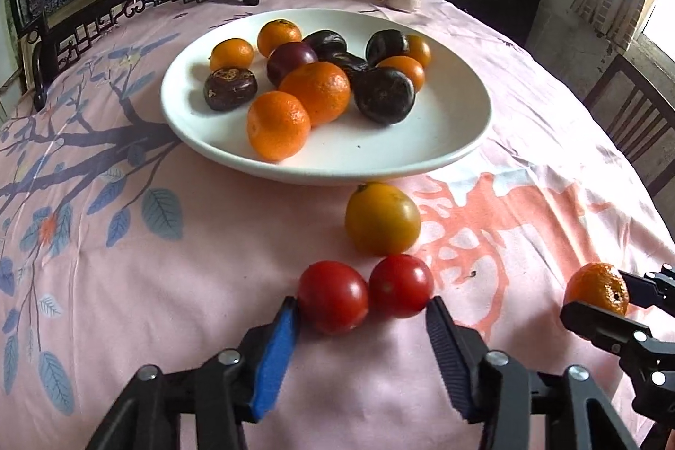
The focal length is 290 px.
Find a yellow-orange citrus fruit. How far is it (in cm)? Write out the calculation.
Location: (382, 218)
Edges: (345, 212), (421, 227)
Size in pixels = √((421 − 345)² + (227 − 212)²) = 77 px
Real size ≈ 3.5 cm
Depth = focal length × real size / size in pixels = 290 × 3.5 / 77 = 13.2 cm
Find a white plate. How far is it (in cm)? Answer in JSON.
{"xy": [438, 136], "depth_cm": 19.6}
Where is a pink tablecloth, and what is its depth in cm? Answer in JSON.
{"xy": [126, 287], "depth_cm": 11.4}
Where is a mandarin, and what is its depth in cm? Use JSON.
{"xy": [597, 289], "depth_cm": 11.4}
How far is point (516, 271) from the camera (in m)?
0.158
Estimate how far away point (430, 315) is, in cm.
11.6
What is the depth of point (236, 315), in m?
0.121
